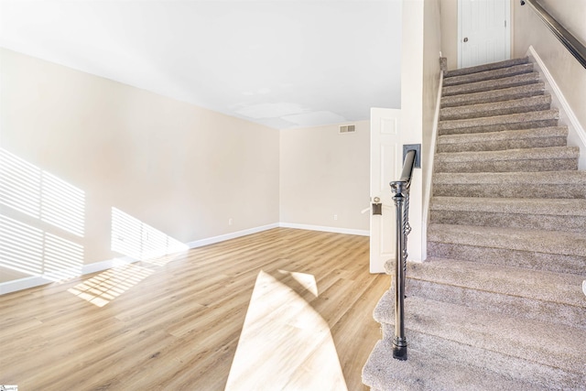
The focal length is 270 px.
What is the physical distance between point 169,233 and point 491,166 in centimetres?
445

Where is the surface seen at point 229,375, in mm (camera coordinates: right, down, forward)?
(-389, 1102, 1624)

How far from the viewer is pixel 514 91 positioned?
2.93m

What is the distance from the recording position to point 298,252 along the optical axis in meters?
4.50

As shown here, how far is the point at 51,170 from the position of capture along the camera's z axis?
3135 mm

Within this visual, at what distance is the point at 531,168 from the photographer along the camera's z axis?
224cm

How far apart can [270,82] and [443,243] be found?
9.89ft

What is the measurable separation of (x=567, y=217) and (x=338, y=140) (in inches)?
186

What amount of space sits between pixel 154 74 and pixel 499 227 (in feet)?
13.4

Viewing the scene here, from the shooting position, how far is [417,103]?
1.82 meters

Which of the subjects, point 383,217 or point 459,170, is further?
point 383,217

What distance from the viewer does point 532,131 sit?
93.1 inches

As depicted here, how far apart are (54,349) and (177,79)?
3177 mm

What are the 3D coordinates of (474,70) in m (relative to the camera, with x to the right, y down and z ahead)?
(2.59, -1.79, 3.79)

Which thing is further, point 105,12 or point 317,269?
point 317,269

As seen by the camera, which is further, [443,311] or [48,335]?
[48,335]

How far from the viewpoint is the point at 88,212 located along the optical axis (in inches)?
135

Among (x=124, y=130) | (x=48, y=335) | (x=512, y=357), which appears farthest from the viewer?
(x=124, y=130)

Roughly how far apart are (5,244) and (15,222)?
238mm

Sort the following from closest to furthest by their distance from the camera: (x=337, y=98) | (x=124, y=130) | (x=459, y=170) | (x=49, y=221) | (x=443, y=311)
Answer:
(x=443, y=311) < (x=459, y=170) < (x=49, y=221) < (x=124, y=130) < (x=337, y=98)

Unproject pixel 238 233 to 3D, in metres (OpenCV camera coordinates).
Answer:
(-1.18, 0.82, 5.78)

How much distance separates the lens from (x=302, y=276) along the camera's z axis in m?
3.31

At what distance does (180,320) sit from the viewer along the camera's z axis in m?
2.30
